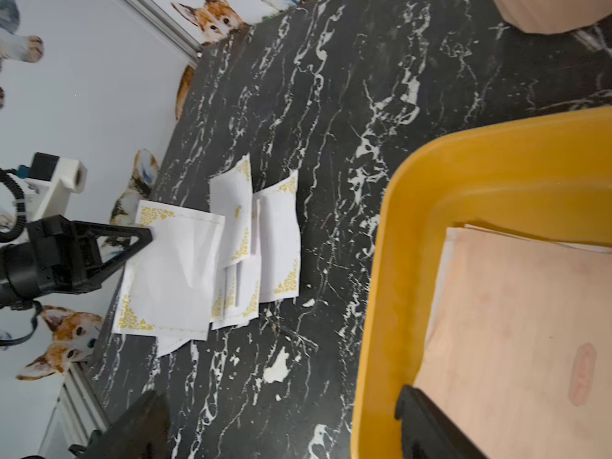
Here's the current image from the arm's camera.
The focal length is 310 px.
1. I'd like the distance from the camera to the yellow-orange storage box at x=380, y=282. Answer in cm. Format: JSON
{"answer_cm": 22.9}
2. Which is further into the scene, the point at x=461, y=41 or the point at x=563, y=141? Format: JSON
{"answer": "point at x=461, y=41"}
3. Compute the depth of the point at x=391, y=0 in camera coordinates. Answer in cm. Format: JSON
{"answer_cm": 38.5}
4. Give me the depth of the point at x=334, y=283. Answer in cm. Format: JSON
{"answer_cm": 32.3}
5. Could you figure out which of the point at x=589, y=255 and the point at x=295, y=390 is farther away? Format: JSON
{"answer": "point at x=295, y=390"}
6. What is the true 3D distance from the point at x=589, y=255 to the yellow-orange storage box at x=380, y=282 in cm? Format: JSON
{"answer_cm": 12.3}
